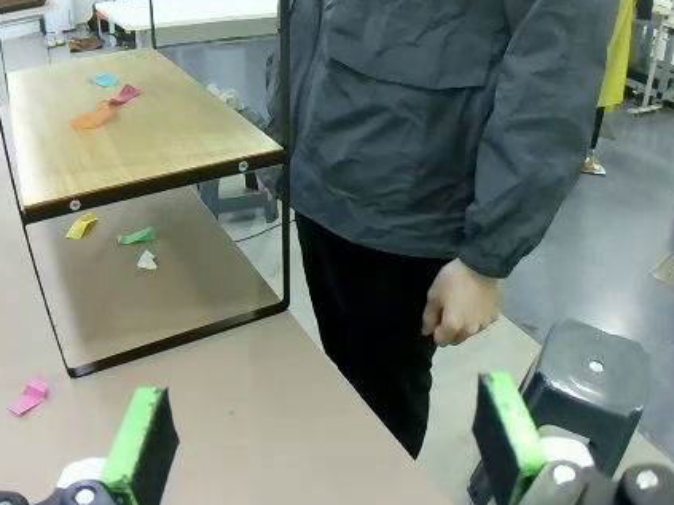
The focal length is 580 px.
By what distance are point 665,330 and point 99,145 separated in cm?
190.0

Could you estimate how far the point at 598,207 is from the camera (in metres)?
2.503

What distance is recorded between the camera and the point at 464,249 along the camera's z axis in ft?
1.794

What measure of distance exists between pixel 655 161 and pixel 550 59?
311.8cm

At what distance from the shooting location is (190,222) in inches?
25.97

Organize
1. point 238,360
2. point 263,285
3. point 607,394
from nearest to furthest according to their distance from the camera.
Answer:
point 238,360 → point 263,285 → point 607,394

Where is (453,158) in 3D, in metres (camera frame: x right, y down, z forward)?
(0.124, -0.099, 0.598)

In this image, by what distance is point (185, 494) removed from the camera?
360 mm

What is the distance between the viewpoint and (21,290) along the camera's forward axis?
52.6cm

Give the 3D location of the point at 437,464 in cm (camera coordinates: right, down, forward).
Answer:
(24.5, 51.0, 131.3)

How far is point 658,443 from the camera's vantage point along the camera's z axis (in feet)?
4.429

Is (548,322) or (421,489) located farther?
(548,322)

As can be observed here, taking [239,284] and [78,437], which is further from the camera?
[239,284]

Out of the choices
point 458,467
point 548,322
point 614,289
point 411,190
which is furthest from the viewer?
point 614,289

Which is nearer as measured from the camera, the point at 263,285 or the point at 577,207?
the point at 263,285

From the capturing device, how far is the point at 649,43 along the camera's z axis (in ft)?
13.563

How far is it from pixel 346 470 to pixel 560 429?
84.2 centimetres

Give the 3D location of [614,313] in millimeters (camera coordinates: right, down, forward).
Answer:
(962, 216, 1833)

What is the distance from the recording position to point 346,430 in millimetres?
419

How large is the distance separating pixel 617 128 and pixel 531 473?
3982 millimetres

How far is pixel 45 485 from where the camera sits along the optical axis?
347 mm

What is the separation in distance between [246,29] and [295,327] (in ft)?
5.196

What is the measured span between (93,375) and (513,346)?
57.17 inches
